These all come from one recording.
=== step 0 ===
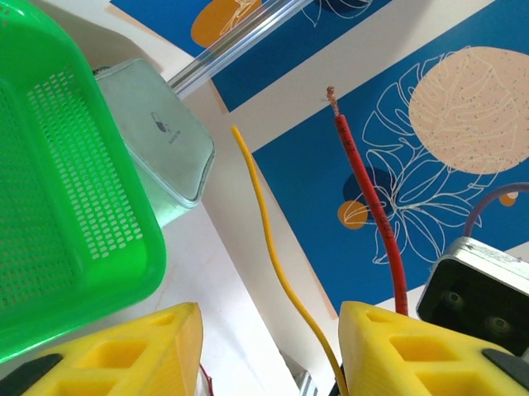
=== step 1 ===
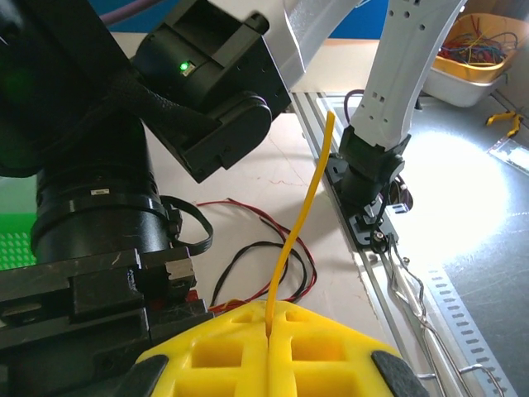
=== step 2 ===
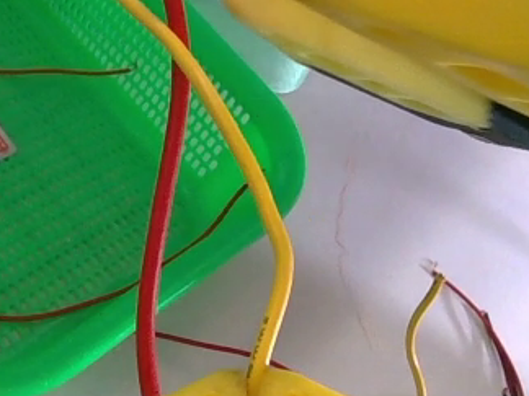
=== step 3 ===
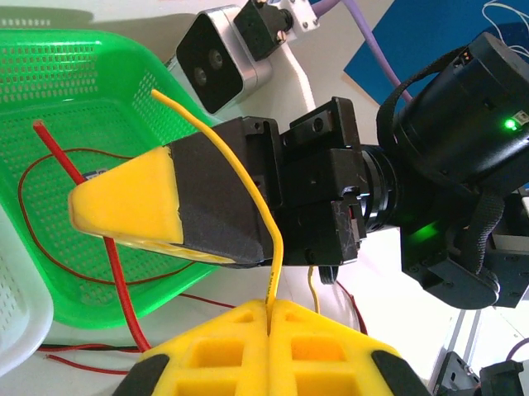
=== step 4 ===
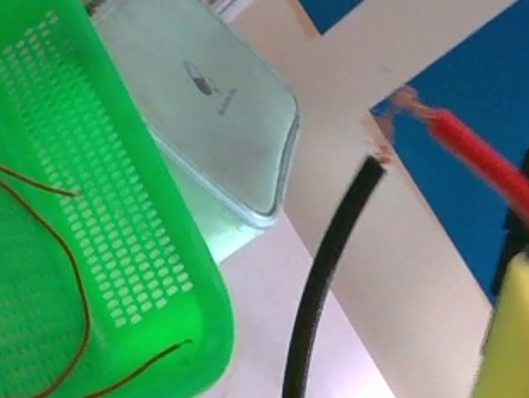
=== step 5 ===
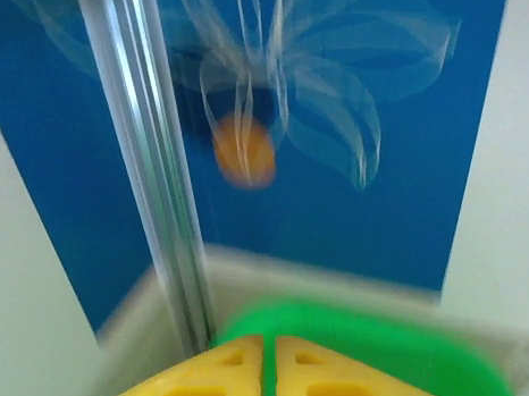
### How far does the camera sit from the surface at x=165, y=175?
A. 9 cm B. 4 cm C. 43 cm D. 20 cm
C

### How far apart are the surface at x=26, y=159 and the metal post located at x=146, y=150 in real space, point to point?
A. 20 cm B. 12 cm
B

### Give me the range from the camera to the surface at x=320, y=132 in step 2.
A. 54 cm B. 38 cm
A

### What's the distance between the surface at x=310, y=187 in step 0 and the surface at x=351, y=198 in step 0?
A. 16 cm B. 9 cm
B

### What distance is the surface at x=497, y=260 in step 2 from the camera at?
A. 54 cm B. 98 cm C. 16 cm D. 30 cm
A

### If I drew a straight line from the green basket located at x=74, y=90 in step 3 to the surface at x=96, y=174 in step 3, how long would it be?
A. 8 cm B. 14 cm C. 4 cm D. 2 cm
B

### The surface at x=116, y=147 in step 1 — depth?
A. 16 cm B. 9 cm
A

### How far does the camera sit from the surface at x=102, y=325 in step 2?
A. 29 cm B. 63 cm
A

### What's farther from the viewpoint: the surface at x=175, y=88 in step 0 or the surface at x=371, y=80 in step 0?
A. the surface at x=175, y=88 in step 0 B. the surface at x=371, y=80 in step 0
A

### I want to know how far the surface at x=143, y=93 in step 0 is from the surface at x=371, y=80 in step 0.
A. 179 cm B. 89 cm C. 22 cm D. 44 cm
D

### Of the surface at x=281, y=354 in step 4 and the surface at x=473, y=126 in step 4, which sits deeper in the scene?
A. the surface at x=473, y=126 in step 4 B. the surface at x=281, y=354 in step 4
A

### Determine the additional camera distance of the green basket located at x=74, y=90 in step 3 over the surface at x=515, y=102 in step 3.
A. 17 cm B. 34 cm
B

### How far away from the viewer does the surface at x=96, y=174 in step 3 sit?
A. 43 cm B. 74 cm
A

